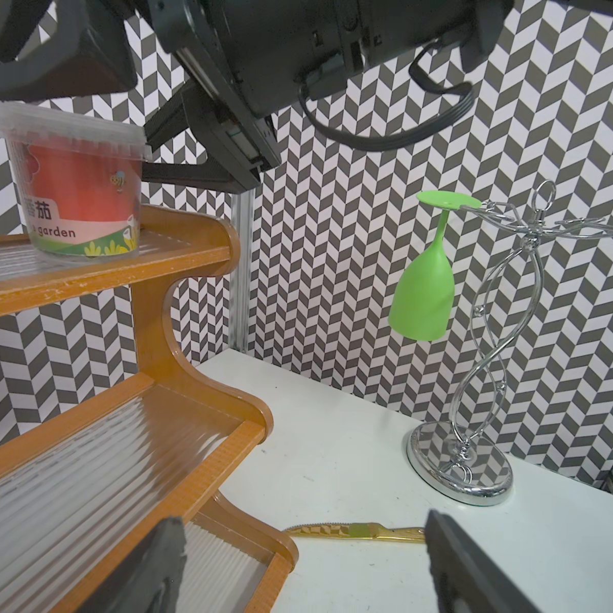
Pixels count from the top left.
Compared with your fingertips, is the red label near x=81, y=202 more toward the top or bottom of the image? top
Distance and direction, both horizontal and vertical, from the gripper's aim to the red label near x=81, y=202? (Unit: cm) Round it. left by 10 / up by 6
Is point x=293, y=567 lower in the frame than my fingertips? yes
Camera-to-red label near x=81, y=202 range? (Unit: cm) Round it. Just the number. 17
